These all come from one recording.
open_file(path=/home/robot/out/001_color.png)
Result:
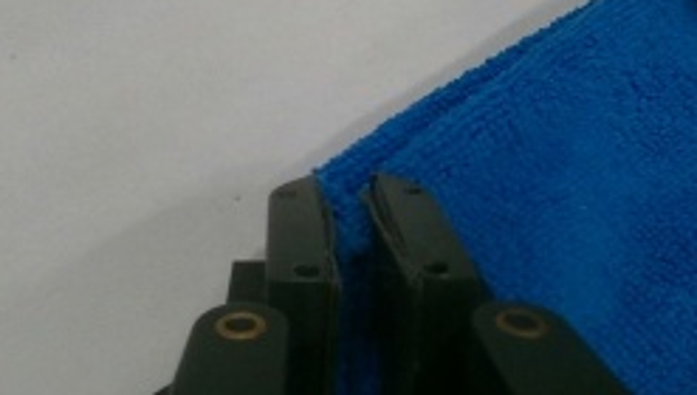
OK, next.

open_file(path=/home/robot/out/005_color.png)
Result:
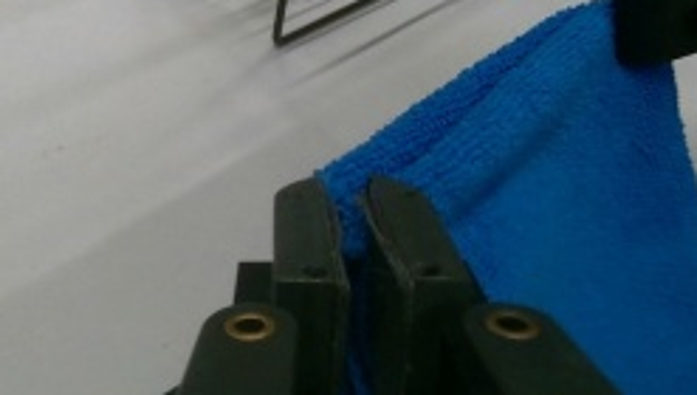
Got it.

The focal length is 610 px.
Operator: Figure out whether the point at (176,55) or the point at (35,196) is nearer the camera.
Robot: point at (35,196)
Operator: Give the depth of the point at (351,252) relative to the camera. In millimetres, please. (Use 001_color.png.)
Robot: 95
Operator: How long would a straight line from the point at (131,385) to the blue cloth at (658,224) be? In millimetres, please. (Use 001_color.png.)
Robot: 97
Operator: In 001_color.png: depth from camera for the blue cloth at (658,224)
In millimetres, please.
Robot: 116
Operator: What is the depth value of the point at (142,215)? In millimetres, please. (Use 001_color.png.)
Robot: 111
